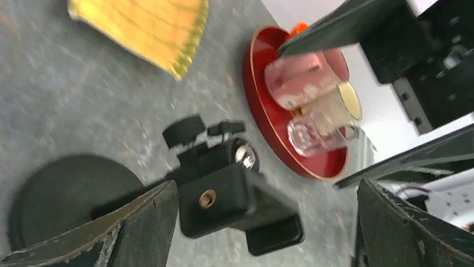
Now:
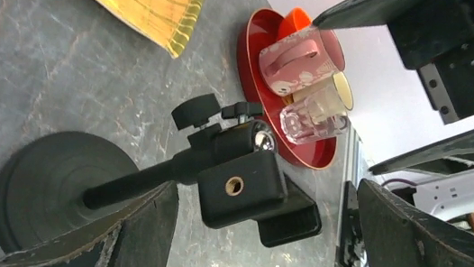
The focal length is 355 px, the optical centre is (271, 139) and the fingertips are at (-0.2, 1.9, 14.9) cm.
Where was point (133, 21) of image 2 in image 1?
[138, 48]
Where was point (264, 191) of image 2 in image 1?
[233, 203]
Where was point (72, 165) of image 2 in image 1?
[81, 185]
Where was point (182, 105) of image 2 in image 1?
[171, 126]
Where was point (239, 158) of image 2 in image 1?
[212, 173]
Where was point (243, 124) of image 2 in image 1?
[227, 140]
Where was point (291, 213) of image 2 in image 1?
[275, 223]
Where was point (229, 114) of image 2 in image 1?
[214, 132]
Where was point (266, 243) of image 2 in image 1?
[253, 251]
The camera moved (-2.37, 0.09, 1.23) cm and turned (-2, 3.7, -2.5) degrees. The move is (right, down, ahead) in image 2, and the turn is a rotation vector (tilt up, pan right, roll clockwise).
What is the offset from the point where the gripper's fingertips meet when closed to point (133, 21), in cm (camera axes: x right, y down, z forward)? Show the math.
In image 1: (138, 48)
Lens distortion: small
Corrected for the turn = (138, 48) rotated by (2, -3.7, 2.5) degrees = (114, 26)
Parallax in x = 114 - 133 = -19 px
Pixels from centre = 114 - 271 = -157 px
Depth = (focal length * move right - pixels from centre * move ahead) / parallax = (355 * (-2.37) - (-157) * 1.23) / (-19) = (-841.35 - (-193.11)) / (-19) = -648.24 / (-19) = 34.1 cm
Right of the camera = (x - centre x) * depth / focal length = (133 - 271) * 34.1 / 355 = -13.3 cm
Down from the camera = (y - centre y) * depth / focal length = (21 - 139) * 34.1 / 355 = -11.3 cm
From the fingertips = (right, down, depth) - fingertips = (-13.3, -11.3, 34.1) - (-0.2, 1.9, 14.9) = (-13.1, -13.2, 19.2) cm
Between the fingers? no
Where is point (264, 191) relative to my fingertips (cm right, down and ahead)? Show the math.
In image 1: (233, 203)
Lens distortion: small
Corrected for the turn = (233, 203) rotated by (2, -3.7, 2.5) degrees = (207, 189)
Parallax in x = 207 - 264 = -57 px
Pixels from centre = 207 - 271 = -64 px
Depth = (focal length * move right - pixels from centre * move ahead) / parallax = (355 * (-2.37) - (-64) * 1.23) / (-57) = (-841.35 - (-78.72)) / (-57) = -762.63 / (-57) = 13.4 cm
Right of the camera = (x - centre x) * depth / focal length = (264 - 271) * 13.4 / 355 = -0.3 cm
Down from the camera = (y - centre y) * depth / focal length = (191 - 139) * 13.4 / 355 = 2.0 cm
From the fingertips = (right, down, depth) - fingertips = (-0.3, 2.0, 13.4) - (-0.2, 1.9, 14.9) = (-0.1, 0.1, -1.5) cm
Between the fingers? maybe
